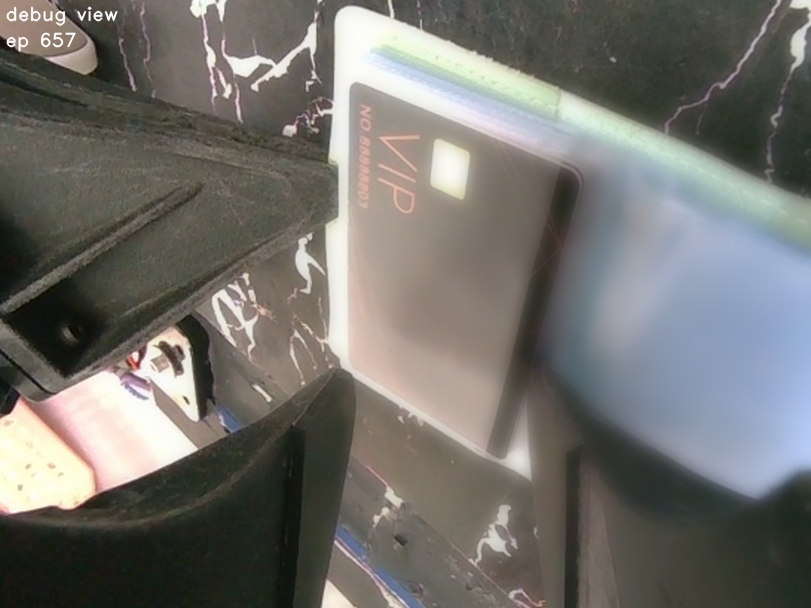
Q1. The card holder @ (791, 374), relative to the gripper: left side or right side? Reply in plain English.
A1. Horizontally, the card holder @ (791, 374) is offset from the gripper to the right.

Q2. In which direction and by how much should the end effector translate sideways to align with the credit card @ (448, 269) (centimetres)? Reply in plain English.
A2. The horizontal offset in the image from the tool tip to the credit card @ (448, 269) is 0.3 cm right.

